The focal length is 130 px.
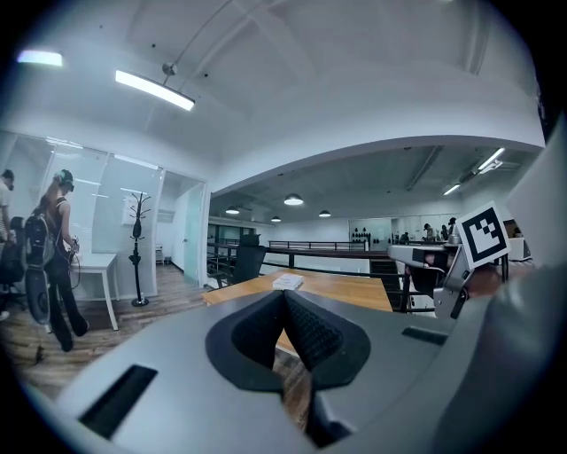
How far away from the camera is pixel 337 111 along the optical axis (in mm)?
1583

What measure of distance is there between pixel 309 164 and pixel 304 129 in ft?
1.93

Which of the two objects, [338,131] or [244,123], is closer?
[338,131]

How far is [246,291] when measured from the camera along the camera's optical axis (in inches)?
34.05

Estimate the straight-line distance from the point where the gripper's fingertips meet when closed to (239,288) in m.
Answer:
0.95

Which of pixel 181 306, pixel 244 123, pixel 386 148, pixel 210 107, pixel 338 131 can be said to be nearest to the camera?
pixel 386 148

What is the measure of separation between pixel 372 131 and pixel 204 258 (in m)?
3.97

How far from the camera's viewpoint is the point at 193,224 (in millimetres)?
3067

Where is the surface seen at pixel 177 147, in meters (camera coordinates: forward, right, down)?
(2.290, -2.390, -1.733)

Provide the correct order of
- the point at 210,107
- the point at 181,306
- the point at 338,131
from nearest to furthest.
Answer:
the point at 338,131, the point at 181,306, the point at 210,107

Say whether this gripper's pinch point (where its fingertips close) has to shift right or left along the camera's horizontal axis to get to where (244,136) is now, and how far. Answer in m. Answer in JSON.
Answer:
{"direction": "left", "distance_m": 0.907}

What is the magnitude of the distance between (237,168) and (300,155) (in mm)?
1470

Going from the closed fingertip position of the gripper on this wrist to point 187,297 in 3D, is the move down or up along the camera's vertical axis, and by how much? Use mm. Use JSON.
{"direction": "down", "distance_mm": 1465}

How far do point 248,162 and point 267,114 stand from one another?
1.16m

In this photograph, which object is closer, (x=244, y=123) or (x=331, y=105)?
(x=331, y=105)

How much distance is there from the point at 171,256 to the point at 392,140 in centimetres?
761.0

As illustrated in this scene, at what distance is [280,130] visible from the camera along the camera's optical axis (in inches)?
83.90

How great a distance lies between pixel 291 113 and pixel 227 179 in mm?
1902

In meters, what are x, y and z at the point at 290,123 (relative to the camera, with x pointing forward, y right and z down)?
(2.027, 0.098, -1.775)

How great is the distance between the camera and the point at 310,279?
1171mm

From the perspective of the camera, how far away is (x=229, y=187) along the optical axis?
282.4cm

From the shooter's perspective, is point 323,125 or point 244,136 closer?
point 323,125

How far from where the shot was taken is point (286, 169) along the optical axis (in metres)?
2.12

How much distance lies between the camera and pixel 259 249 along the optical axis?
1.80 metres

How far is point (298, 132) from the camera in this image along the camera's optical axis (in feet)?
6.30

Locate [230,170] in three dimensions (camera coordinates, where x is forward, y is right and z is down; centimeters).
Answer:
(278.3, -120.6, -122.1)

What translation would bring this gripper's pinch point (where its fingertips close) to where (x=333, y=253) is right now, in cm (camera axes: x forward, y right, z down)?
(137.0, 55.6, 27.1)
